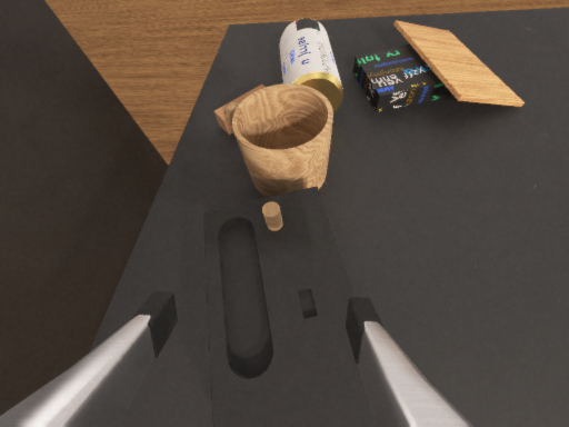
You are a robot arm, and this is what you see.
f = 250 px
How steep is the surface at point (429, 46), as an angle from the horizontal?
18 degrees
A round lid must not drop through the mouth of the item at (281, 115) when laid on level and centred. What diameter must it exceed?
7.9 centimetres
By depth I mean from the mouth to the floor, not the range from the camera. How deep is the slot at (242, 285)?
0.8 centimetres
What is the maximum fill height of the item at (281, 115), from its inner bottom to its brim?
7.2 centimetres
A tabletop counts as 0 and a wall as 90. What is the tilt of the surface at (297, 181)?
88 degrees
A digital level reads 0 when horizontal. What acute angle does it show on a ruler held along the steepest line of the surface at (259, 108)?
89 degrees
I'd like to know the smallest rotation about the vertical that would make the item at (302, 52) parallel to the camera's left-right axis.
86 degrees
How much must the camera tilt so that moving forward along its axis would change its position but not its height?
60 degrees
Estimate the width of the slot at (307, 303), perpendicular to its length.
0.9 centimetres
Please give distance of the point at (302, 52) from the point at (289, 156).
15.5 centimetres
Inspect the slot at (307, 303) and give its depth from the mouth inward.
0.3 centimetres
